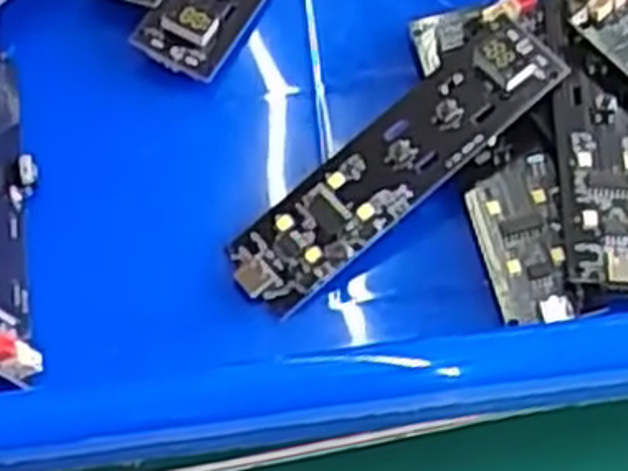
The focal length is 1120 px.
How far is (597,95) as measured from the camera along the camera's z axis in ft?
0.878

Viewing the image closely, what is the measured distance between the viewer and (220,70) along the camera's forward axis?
0.965 ft

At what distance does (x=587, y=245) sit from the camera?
24.7 centimetres

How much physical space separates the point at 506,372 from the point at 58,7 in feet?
0.520

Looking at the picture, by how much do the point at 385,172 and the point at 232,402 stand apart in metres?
0.071

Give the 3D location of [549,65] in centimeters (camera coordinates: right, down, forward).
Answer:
(5.7, -4.1, 26.9)

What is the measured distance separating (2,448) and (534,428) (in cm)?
12.1

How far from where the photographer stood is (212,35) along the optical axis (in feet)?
0.959

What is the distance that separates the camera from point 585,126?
26.4 centimetres

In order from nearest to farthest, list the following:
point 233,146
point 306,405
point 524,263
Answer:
point 306,405 < point 524,263 < point 233,146

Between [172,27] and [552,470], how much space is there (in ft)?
0.476

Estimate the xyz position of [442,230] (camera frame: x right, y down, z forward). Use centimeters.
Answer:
(3.2, -0.1, 27.8)

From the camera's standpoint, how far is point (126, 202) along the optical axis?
281 millimetres

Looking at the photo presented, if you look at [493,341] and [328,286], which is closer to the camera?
[493,341]

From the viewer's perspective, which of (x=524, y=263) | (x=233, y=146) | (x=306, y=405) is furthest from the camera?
(x=233, y=146)

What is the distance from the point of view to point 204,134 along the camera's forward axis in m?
0.290

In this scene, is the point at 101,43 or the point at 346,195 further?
the point at 101,43

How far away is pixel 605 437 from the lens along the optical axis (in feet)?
0.862

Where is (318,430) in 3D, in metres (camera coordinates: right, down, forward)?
(0.001, 0.040, 0.233)

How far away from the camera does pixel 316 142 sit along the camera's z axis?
29.4 cm

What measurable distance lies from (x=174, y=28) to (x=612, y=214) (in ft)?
0.398

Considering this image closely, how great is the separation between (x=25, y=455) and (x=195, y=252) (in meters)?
0.065

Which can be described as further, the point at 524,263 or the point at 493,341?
the point at 524,263
